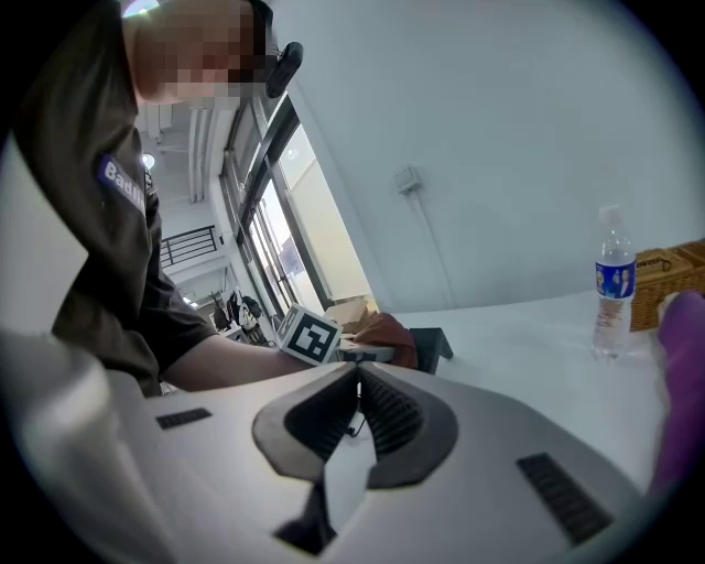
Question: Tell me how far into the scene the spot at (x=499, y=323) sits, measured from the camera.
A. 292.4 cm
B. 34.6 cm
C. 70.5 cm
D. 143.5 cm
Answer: B

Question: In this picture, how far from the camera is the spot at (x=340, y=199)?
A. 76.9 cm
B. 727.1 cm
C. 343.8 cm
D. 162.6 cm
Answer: A

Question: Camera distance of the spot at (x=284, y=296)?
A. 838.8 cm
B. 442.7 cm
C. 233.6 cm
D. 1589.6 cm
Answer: C

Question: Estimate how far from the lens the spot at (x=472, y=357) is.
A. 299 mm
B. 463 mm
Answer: A

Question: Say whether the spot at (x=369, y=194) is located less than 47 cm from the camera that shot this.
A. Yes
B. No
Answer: B

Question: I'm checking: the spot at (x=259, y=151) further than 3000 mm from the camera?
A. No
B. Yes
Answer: A

